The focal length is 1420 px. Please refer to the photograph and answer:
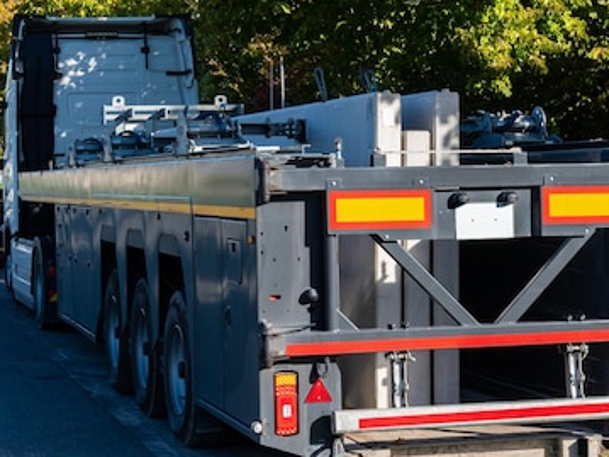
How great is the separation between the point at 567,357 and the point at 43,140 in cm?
1181

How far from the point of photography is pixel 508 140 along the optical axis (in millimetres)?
9889

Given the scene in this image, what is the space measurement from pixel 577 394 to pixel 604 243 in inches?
35.2

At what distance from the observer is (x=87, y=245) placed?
1360 centimetres

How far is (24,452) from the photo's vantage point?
9580mm

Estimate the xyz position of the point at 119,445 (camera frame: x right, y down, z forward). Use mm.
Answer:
(-1262, 1483, 9786)

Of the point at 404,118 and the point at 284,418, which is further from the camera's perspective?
the point at 404,118

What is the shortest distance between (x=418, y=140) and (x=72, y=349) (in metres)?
7.47

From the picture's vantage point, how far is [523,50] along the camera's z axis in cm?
1562

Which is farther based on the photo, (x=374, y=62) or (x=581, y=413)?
(x=374, y=62)

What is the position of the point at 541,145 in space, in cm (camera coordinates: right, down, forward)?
(163, -57, 966)

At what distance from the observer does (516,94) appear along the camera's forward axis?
19.5 m

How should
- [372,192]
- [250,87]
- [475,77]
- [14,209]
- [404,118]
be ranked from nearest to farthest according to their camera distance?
[372,192], [404,118], [475,77], [14,209], [250,87]

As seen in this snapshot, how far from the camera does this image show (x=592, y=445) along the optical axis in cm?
801

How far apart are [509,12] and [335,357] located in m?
8.41

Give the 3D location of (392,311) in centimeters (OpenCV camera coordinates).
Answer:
(51, 48, 821)

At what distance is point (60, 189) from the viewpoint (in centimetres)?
1506

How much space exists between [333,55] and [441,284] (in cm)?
903

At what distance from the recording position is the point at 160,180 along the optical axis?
9853 millimetres

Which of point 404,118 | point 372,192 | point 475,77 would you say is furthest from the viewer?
point 475,77

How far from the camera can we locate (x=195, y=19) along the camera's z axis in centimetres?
1943

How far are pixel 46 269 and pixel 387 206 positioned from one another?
382 inches

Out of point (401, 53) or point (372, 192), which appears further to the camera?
point (401, 53)
